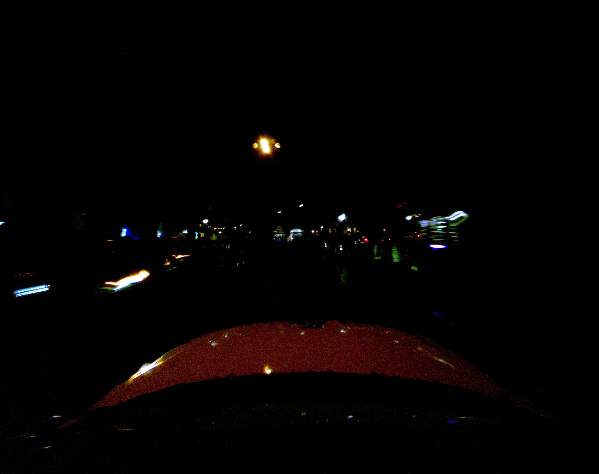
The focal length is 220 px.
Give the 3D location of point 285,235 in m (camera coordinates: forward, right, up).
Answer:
(32.12, -2.63, 0.06)

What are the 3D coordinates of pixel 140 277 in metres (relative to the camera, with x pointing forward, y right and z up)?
(4.06, -2.95, -0.75)

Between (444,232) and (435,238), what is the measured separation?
1049 mm

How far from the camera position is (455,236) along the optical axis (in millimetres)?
7670

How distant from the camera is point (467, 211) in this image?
6803 millimetres

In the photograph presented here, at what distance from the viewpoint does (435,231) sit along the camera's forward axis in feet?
28.4

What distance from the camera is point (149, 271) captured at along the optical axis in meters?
4.20

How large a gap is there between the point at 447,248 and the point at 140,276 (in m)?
8.67

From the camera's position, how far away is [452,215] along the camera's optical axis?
25.3 ft

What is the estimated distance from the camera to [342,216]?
2299cm

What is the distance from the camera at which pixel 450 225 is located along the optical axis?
7.79 m

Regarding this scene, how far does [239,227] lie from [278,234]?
598 cm

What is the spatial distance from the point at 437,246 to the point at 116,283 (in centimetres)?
926

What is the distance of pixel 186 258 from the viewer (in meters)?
5.25

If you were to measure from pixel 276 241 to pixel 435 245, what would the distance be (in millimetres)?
25190

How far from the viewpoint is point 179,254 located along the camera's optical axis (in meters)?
5.15

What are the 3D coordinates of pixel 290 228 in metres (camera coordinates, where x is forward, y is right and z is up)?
(34.06, -1.96, 1.05)
